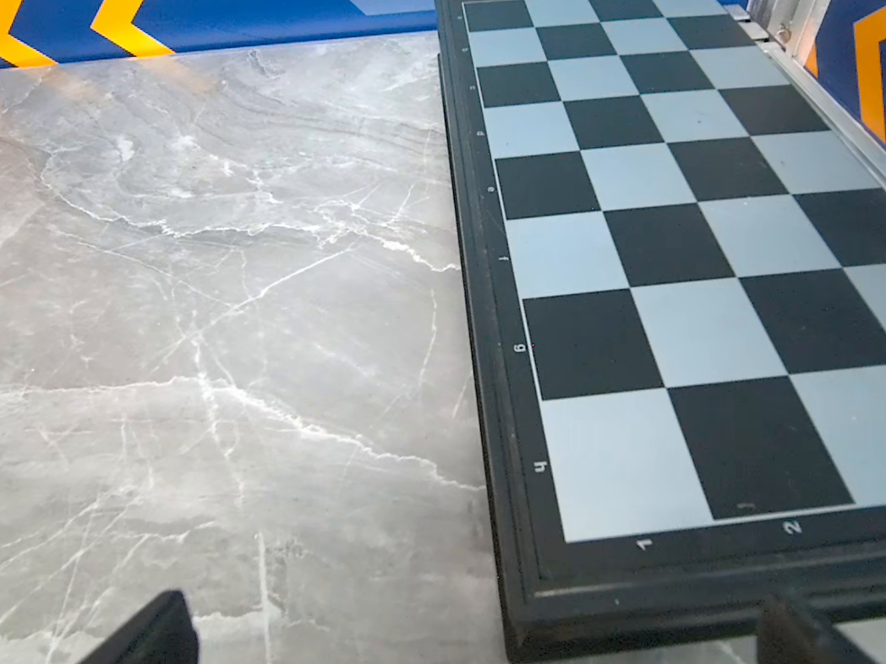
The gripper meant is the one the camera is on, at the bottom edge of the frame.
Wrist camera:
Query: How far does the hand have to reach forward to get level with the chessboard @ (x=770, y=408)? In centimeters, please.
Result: About 6.4 centimeters, forward only.
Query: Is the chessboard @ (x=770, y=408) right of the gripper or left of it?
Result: It's right for the chessboard @ (x=770, y=408).
